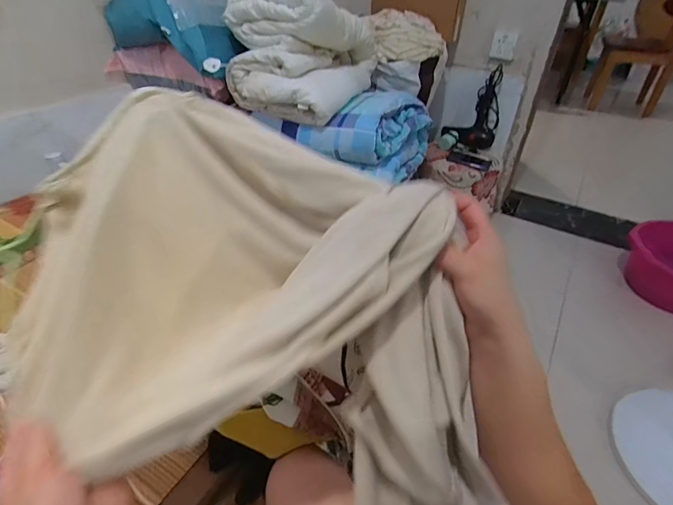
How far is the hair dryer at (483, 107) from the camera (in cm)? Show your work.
Endpoints: (502, 65), (440, 135)
True size ≈ 41.6 cm
Size in pixels = sqrt((502 - 440)^2 + (135 - 65)^2) = 94 px
Focal length ≈ 380 px
Depth = focal length * true size / size in pixels = 380 * 41.6 / 94 = 168.2 cm
